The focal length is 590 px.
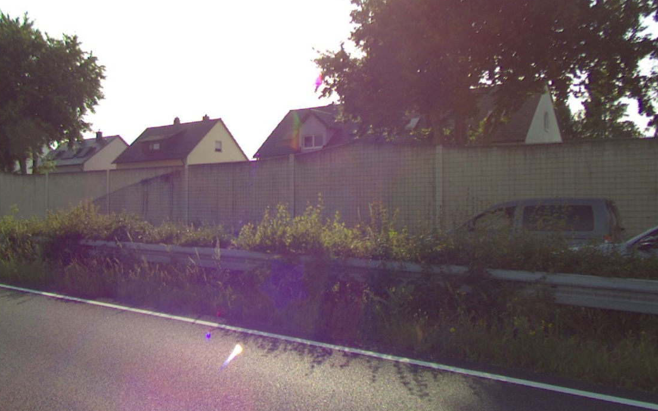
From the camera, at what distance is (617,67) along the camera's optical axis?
69.9 feet

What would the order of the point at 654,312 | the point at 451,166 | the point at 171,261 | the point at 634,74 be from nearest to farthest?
1. the point at 654,312
2. the point at 171,261
3. the point at 451,166
4. the point at 634,74

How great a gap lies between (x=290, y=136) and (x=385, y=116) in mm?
28702

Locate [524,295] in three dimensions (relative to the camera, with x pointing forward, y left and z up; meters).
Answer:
(6.50, -1.97, -0.89)

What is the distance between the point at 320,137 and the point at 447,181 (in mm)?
28699

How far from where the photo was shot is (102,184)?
98.7ft

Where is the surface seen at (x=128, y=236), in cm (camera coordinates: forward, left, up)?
(1028, 358, -54)

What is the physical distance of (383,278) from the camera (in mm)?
7286

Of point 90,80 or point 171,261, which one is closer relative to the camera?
point 171,261

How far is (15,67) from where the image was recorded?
136 feet

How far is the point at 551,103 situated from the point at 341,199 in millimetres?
9503

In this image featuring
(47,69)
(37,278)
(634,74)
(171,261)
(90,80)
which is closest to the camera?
(171,261)

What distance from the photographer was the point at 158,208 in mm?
27588

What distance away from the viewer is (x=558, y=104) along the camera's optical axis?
73.2ft

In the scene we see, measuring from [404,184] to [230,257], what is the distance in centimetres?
1276

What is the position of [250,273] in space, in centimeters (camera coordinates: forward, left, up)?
(860, 115, -96)

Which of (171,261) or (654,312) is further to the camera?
(171,261)

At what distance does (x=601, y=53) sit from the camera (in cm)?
2178

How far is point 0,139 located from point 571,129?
5422 centimetres

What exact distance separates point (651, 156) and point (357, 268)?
12.4 metres

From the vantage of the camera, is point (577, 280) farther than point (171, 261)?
No

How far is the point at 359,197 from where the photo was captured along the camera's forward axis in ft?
71.2

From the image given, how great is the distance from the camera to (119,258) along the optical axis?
9960 mm
